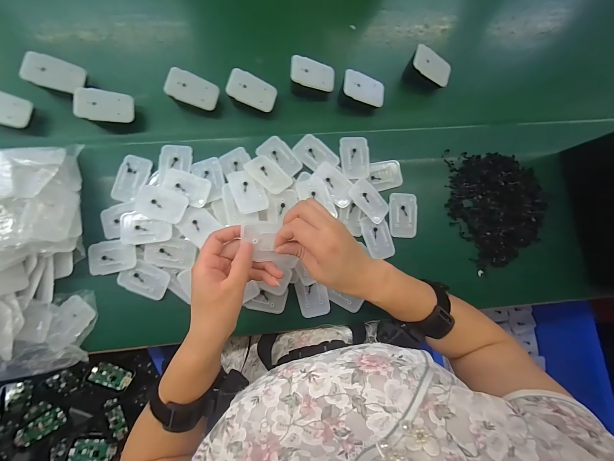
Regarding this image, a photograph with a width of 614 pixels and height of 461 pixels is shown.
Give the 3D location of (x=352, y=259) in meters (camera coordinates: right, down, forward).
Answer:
(0.047, 0.030, 0.269)

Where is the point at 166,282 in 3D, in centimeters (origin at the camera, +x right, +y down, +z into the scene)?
(-20.1, 7.4, 36.9)

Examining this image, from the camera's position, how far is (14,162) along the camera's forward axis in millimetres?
314

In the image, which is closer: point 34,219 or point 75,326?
point 34,219

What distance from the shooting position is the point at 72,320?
0.35 meters

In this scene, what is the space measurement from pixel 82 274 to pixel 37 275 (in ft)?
0.15

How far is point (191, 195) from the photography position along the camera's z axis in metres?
0.37

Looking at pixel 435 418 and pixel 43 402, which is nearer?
pixel 435 418

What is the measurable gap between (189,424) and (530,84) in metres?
1.50

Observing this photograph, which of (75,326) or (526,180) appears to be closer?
(75,326)

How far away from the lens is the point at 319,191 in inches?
14.98

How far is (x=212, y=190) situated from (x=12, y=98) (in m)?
0.30

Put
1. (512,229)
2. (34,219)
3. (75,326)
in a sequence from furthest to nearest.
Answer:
(512,229) > (75,326) > (34,219)

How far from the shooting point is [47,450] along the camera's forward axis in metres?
0.42

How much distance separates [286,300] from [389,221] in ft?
0.66

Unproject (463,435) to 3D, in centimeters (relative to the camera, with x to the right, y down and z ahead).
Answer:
(11.9, 15.6, 19.7)

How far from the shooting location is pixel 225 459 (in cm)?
20.3

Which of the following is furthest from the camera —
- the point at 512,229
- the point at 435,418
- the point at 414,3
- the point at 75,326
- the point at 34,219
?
the point at 414,3

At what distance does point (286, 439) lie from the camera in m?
0.20

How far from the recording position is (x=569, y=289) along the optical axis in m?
0.39

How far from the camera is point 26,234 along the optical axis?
300 mm

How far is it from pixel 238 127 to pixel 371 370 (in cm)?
40.1

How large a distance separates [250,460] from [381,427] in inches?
4.10
